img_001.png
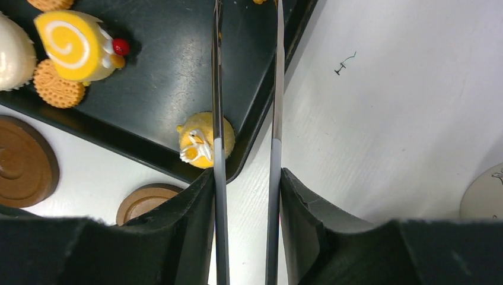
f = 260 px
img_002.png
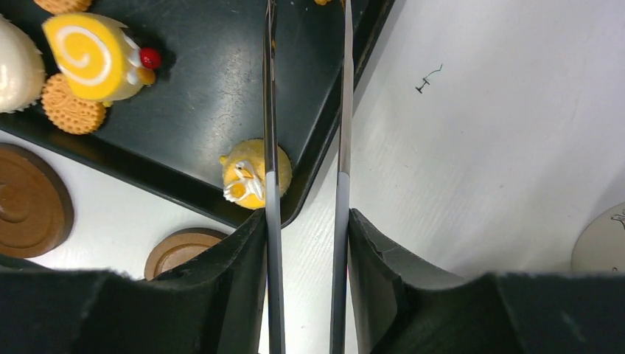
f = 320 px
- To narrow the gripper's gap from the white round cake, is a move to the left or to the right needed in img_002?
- Left.
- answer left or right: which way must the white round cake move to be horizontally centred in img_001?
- Right.
